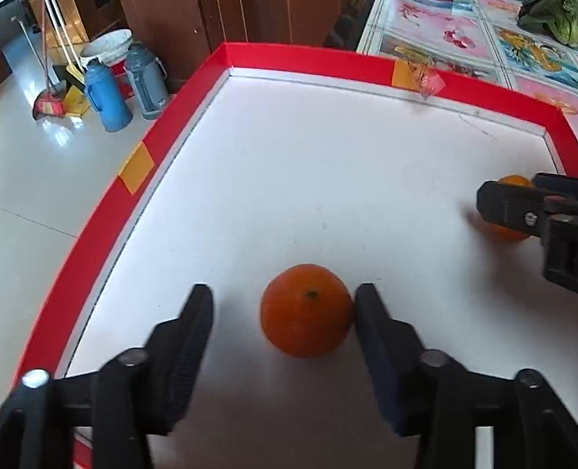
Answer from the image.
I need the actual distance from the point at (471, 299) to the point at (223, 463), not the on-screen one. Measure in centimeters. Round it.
13 centimeters.
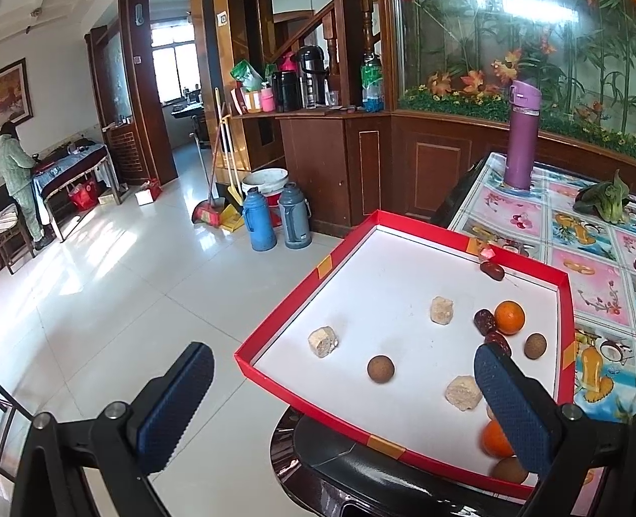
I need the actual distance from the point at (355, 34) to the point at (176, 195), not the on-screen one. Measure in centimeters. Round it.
231 centimeters.
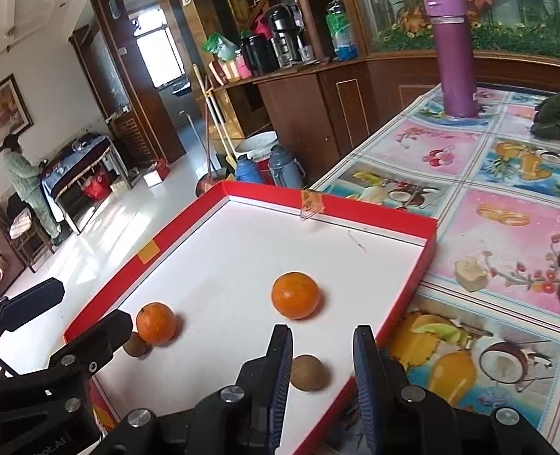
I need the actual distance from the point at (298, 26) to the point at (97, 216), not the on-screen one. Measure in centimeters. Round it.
292 centimeters.
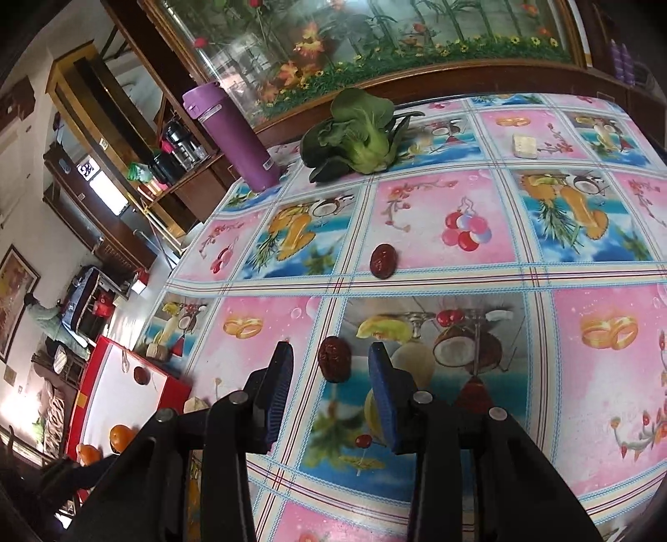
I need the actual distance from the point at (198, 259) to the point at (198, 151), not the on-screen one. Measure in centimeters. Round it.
141 centimeters.
